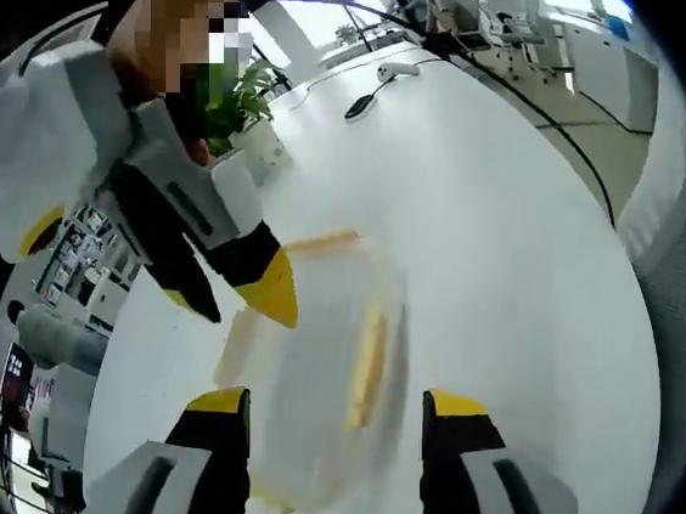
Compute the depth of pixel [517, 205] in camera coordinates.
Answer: 20.6 centimeters
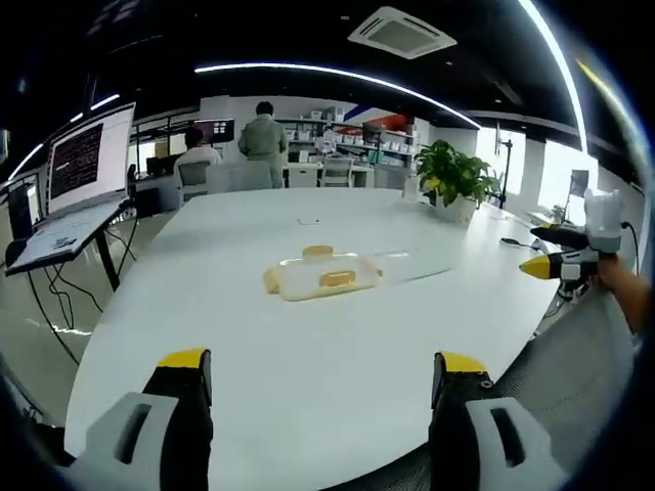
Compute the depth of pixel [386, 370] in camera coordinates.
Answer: 21.2 centimeters
